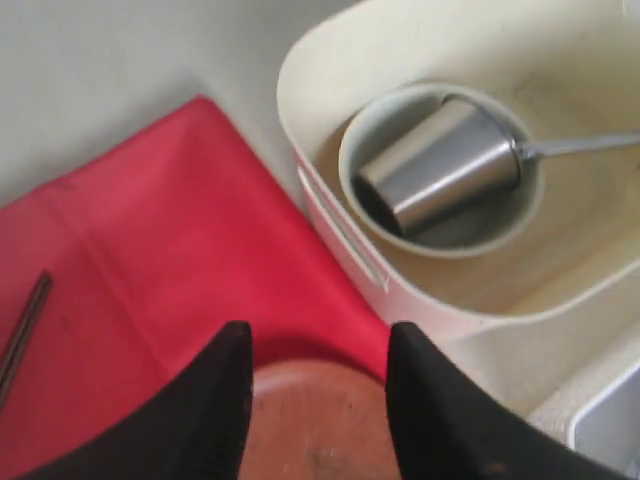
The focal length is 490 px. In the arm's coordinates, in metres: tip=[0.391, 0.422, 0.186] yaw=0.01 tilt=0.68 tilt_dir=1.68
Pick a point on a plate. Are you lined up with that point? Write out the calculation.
Plate: at (320, 421)
Spot straight below the gripper: (334, 370)
Offset right in the image ≈ -0.009 m
Offset up in the image ≈ -0.030 m
Image right, in the arm's axes = (cos(yaw), sin(yaw)) = (cos(0.01), sin(0.01)) = (1.000, 0.010)
Image up, in the arm's axes = (-sin(yaw), cos(yaw)) = (-0.010, 1.000)
Move = offset right × image right + offset up × image up = -0.009 × (1.000, 0.010) + (-0.030) × (-0.010, 1.000) = (-0.009, -0.030) m
New position = tip + move = (0.391, 0.422) + (-0.009, -0.030) = (0.382, 0.392) m
Distance to move = √((-0.009)² + (-0.030)²) = 0.031 m
Lined up (within 0.02 m)? 0.031 ≥ 0.02, so no
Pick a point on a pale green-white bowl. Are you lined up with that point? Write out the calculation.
Pale green-white bowl: at (347, 166)
Spot straight below the gripper: (334, 370)
Offset right in the image ≈ 0.008 m
Offset up in the image ≈ 0.125 m
Image right, in the arm's axes = (cos(yaw), sin(yaw)) = (cos(0.01), sin(0.01)) = (1.000, 0.010)
Image up, in the arm's axes = (-sin(yaw), cos(yaw)) = (-0.010, 1.000)
Move = offset right × image right + offset up × image up = 0.008 × (1.000, 0.010) + 0.125 × (-0.010, 1.000) = (0.007, 0.125) m
New position = tip + move = (0.391, 0.422) + (0.007, 0.125) = (0.398, 0.547) m
Distance to move = √(0.007² + 0.125²) = 0.125 m
Lined up (within 0.02 m)? 0.125 ≥ 0.02, so no
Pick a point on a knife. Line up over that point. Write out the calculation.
Knife: at (581, 146)
Spot straight below the gripper: (334, 370)
Offset right in the image ≈ 0.182 m
Offset up in the image ≈ 0.163 m
Image right, in the arm's axes = (cos(yaw), sin(yaw)) = (cos(0.01), sin(0.01)) = (1.000, 0.010)
Image up, in the arm's axes = (-sin(yaw), cos(yaw)) = (-0.010, 1.000)
Move = offset right × image right + offset up × image up = 0.182 × (1.000, 0.010) + 0.163 × (-0.010, 1.000) = (0.180, 0.165) m
New position = tip + move = (0.391, 0.422) + (0.180, 0.165) = (0.571, 0.587) m
Distance to move = √(0.180² + 0.165²) = 0.244 m
Lined up before the move (within 0.02 m)? 0.244 ≥ 0.02, so no
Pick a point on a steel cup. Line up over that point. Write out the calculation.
Steel cup: at (439, 166)
Spot straight below the gripper: (334, 370)
Offset right in the image ≈ 0.063 m
Offset up in the image ≈ 0.118 m
Image right, in the arm's axes = (cos(yaw), sin(yaw)) = (cos(0.01), sin(0.01)) = (1.000, 0.010)
Image up, in the arm's axes = (-sin(yaw), cos(yaw)) = (-0.010, 1.000)
Move = offset right × image right + offset up × image up = 0.063 × (1.000, 0.010) + 0.118 × (-0.010, 1.000) = (0.062, 0.119) m
New position = tip + move = (0.391, 0.422) + (0.062, 0.119) = (0.453, 0.541) m
Distance to move = √(0.062² + 0.119²) = 0.134 m
Lined up before the move (within 0.02 m)? 0.134 ≥ 0.02, so no
